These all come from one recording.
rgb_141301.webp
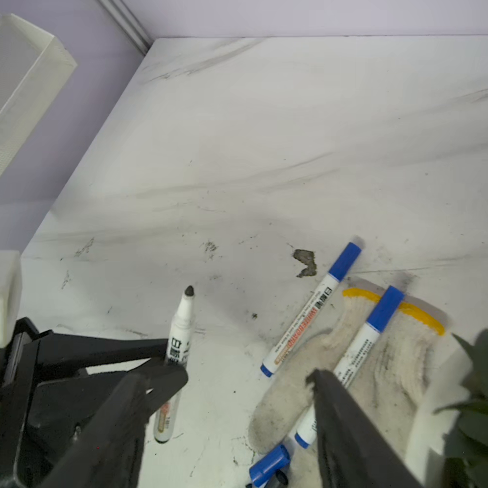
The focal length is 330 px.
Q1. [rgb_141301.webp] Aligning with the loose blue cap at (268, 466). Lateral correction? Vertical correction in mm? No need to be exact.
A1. Right by 38 mm, down by 212 mm

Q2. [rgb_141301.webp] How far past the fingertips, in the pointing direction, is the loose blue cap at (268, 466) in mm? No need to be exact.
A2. 85 mm

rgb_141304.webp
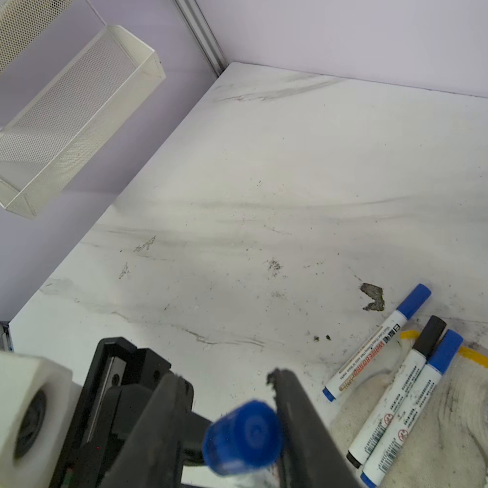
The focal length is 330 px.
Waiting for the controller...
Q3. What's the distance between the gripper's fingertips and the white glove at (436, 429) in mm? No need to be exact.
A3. 269 mm

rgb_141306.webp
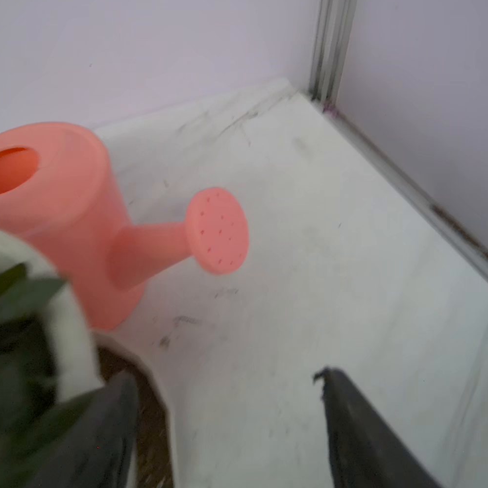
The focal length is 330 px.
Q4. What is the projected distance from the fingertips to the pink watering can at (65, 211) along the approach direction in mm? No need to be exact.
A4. 90 mm

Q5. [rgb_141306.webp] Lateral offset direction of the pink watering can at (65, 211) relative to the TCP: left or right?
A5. Left

